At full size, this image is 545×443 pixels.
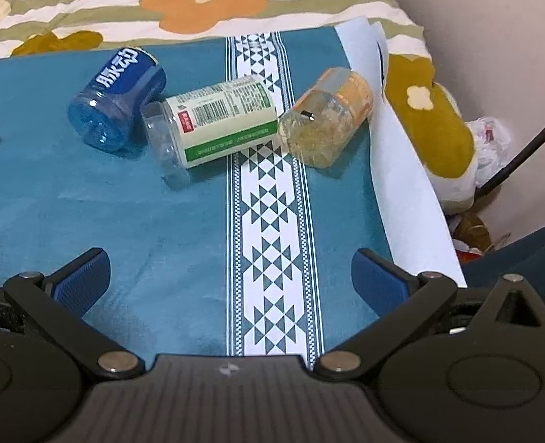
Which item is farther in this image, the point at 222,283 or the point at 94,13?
the point at 94,13

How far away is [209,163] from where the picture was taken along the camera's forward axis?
1.101ft

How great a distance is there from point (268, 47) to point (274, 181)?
19.0 cm

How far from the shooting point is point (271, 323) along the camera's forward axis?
0.916ft

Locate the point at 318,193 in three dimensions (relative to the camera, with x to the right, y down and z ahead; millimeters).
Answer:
(41, -24, 332)

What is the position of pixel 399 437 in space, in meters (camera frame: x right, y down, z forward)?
(0.019, 0.031, 0.045)

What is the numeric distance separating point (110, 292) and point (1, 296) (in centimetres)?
21.3

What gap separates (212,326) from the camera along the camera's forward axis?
27.4 cm

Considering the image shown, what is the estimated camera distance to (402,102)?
20.70 inches

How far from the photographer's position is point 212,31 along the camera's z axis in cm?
69.8

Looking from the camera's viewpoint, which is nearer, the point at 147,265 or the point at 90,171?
the point at 147,265

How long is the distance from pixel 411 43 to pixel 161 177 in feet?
1.846

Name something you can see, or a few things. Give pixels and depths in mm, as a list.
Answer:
- orange label [354,93]: 316 mm
- green-and-white barcode label [217,124]: 290 mm

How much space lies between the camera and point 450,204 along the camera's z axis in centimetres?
56.3

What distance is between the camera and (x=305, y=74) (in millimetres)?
399

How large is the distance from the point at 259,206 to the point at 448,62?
2.691ft

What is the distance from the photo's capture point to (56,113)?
1.141 feet
